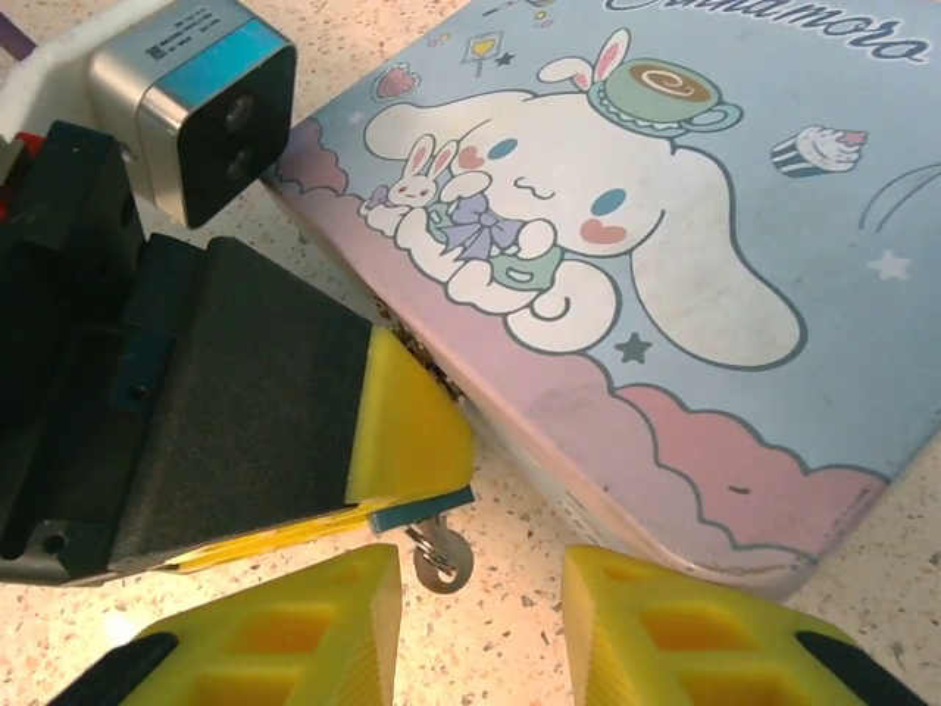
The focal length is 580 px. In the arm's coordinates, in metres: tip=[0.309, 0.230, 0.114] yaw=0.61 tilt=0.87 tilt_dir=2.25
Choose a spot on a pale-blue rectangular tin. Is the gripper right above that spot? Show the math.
Pale-blue rectangular tin: pixel (647, 250)
Spot straight below the gripper: (507, 589)
Offset right in the image ≈ 0.033 m
Offset up in the image ≈ 0.059 m
Image right, in the arm's axes = (cos(yaw), sin(yaw)) = (cos(0.61), sin(0.61)) = (0.820, 0.573)
Image up, in the arm's axes = (-sin(yaw), cos(yaw)) = (-0.573, 0.820)
Move = offset right × image right + offset up × image up = 0.033 × (0.820, 0.573) + 0.059 × (-0.573, 0.820) = (-0.007, 0.067) m
New position = tip + move = (0.309, 0.230) + (-0.007, 0.067) = (0.302, 0.297) m
Length of the move = √((-0.007)² + 0.067²) = 0.067 m
Lined up (within 0.02 m)? 0.067 ≥ 0.02, so no
